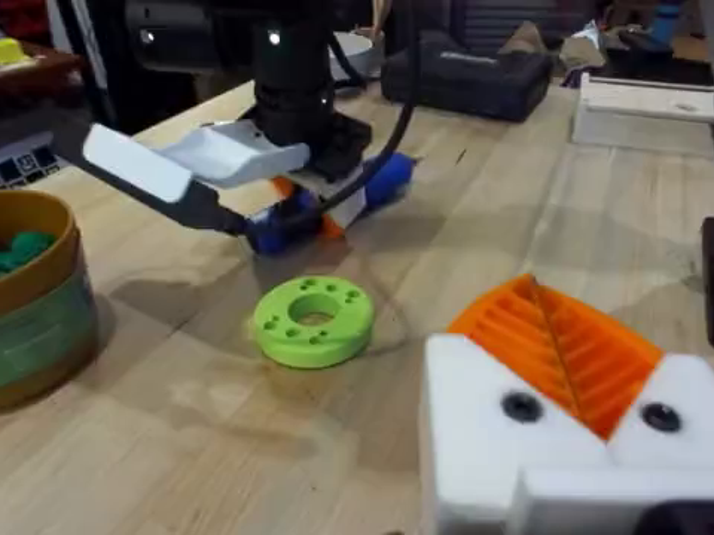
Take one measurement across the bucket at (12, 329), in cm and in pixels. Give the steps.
Real size ≈ 15.4 cm
Opposite edges: (13, 190), (13, 406)
Size in pixels = 406 - 190 = 216 px
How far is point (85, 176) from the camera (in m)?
0.626
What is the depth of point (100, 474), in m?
0.317
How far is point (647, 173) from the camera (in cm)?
65.5
